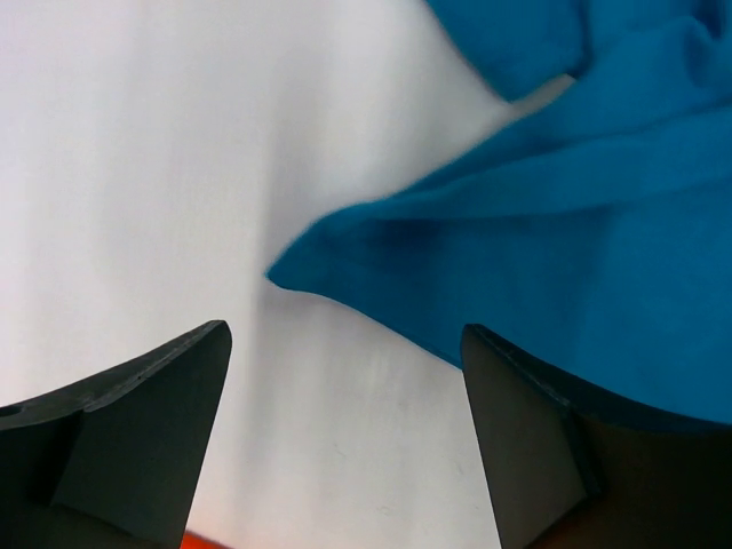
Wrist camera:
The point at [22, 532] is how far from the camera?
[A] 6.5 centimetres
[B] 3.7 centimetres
A
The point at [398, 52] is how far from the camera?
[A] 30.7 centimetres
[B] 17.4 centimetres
B
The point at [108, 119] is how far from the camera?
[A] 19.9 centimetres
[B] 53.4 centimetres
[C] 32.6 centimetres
A
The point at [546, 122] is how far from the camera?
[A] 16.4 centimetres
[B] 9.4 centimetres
A
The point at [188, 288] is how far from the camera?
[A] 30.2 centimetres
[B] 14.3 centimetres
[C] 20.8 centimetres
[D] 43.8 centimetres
C
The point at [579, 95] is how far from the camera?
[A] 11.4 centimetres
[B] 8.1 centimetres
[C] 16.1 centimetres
C
